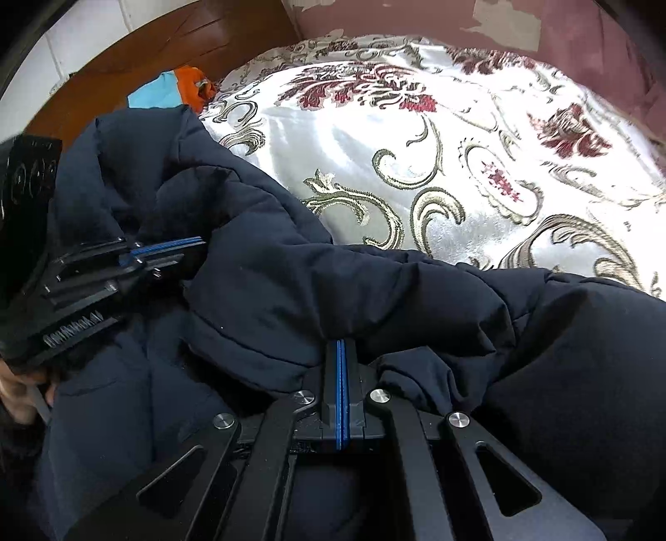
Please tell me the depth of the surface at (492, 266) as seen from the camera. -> 12.7 centimeters
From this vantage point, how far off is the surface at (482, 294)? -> 8.7 centimeters
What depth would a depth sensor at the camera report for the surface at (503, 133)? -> 16.7 centimeters
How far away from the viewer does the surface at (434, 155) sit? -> 15.0 centimeters
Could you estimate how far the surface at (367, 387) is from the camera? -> 8.3 centimeters
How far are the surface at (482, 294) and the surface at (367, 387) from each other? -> 5.5 centimeters
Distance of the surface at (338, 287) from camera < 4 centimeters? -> no
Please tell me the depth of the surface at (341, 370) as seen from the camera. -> 8.8 centimeters
